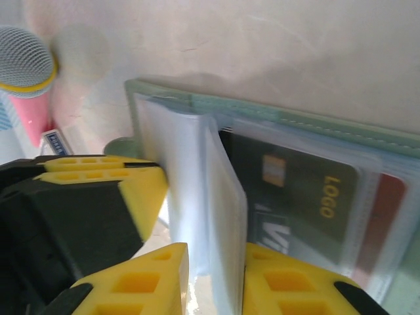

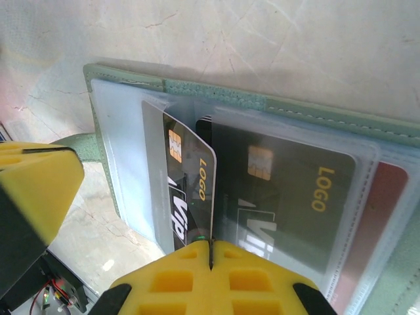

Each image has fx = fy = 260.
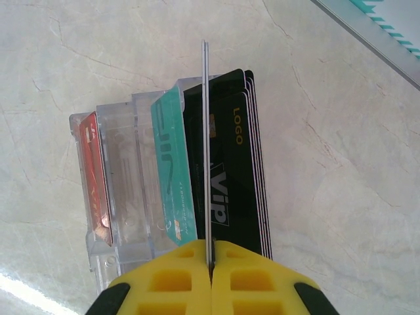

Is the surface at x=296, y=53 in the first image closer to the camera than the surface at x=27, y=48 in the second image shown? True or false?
True.
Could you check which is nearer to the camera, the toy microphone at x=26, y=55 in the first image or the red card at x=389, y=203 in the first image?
red card
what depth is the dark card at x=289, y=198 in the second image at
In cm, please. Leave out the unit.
8.9
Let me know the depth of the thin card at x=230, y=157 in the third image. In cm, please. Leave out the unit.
10.8
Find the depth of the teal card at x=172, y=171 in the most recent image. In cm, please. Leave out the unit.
13.7
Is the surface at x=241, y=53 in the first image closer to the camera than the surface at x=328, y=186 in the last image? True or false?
True.
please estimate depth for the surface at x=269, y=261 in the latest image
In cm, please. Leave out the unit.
7.3
